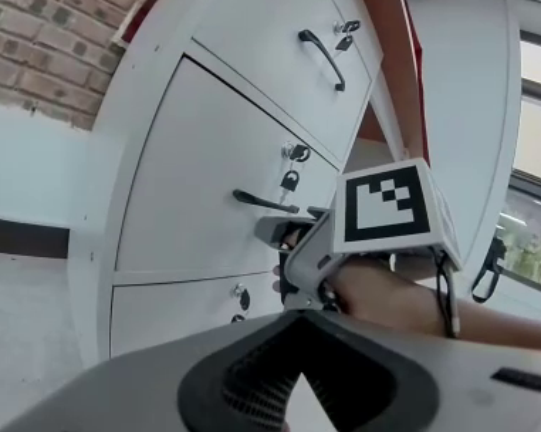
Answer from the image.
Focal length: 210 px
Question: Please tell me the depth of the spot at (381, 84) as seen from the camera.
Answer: Close to 15.8 inches.

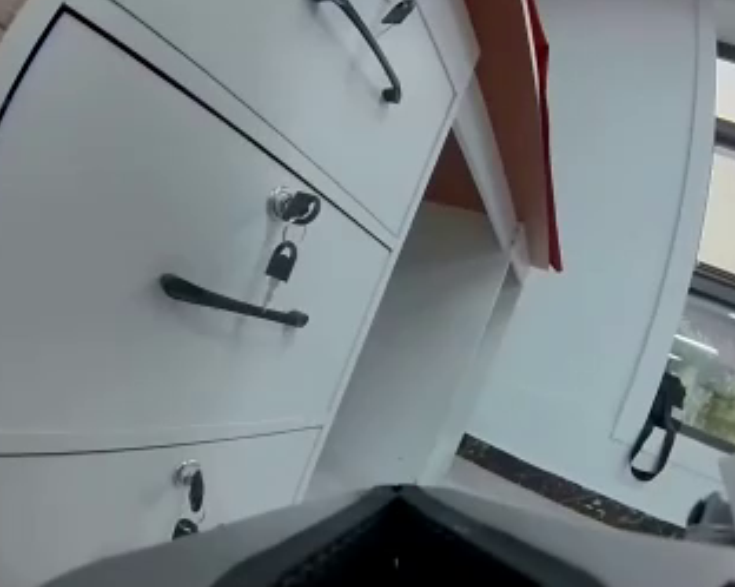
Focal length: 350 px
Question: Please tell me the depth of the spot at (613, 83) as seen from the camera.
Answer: Close to 51.6 inches.

